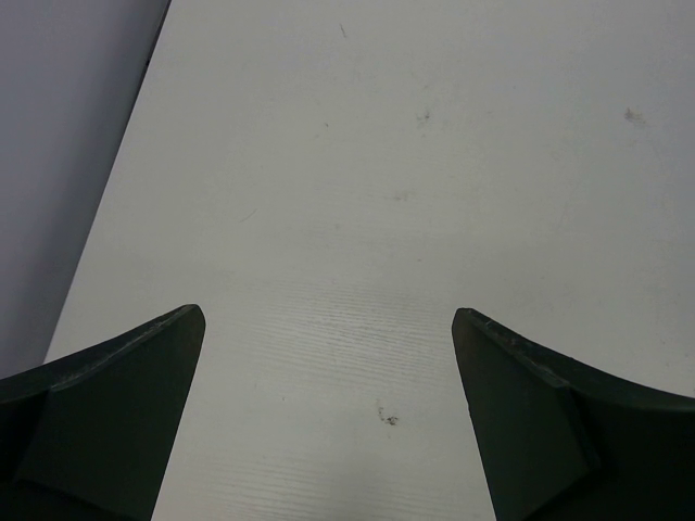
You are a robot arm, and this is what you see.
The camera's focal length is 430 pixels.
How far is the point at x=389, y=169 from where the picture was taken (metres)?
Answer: Approximately 0.379 m.
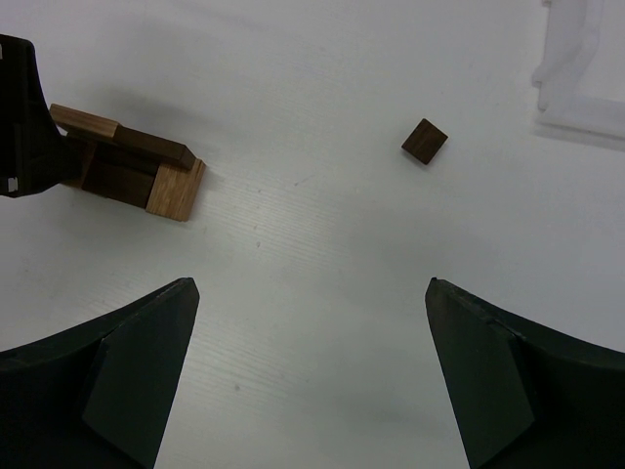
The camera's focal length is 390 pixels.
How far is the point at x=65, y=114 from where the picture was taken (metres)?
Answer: Approximately 0.312 m.
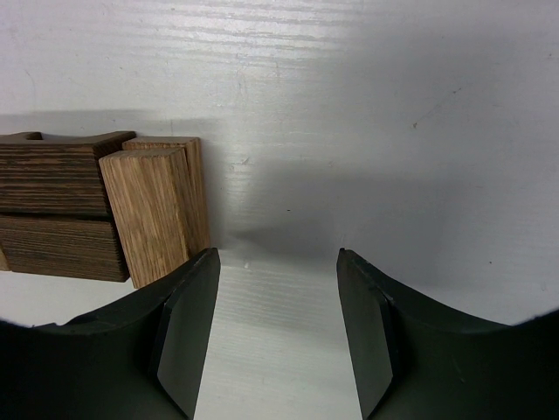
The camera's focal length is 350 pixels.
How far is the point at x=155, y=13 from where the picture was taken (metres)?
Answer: Approximately 0.134 m.
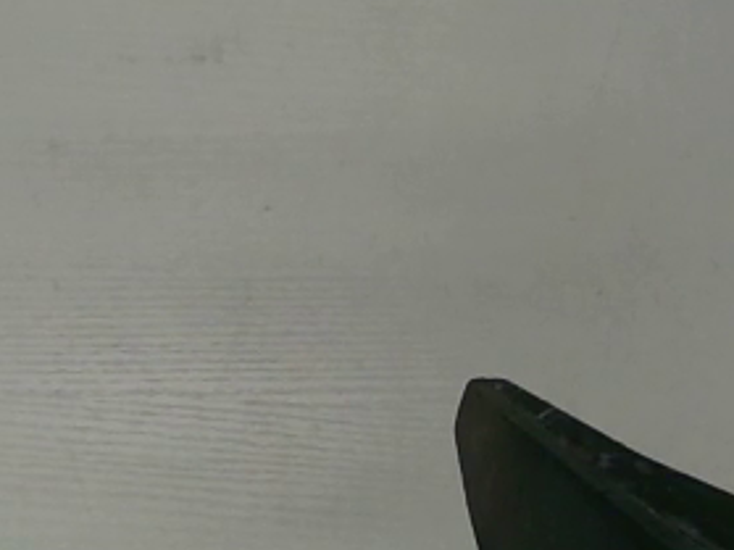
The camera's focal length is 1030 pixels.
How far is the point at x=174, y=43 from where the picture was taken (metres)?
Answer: Approximately 0.353 m.
